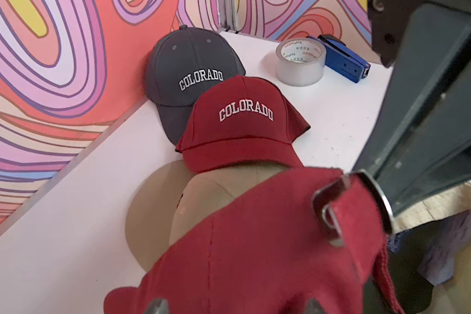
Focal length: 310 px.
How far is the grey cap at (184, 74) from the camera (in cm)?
54.6
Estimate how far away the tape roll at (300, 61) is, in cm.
65.2
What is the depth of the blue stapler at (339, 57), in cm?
62.6
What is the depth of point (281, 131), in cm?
46.5
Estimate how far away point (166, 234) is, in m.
0.40
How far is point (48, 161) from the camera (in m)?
0.52
